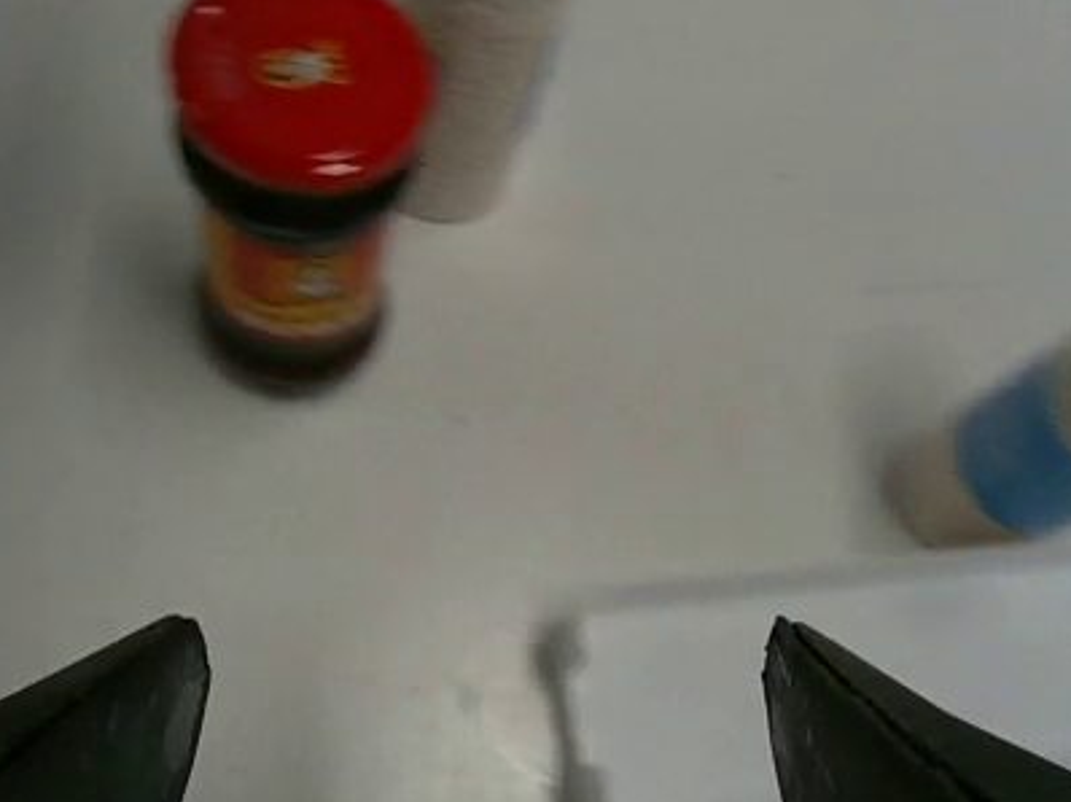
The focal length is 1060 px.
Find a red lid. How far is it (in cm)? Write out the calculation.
Position in the image: (302, 71)
Endpoints: (173, 35), (423, 119)
Apparent span = sqrt((423 - 173)^2 + (119 - 35)^2) = 264 px
Physical span ≈ 6.2 cm
Distance from the camera = focal length * physical span / apparent span = 1060 * 6.2 / 264 = 24.9 cm
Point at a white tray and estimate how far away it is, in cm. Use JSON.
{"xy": [1069, 649], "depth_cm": 40.2}
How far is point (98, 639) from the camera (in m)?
0.332
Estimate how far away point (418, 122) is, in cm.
25.6
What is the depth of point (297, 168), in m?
0.247
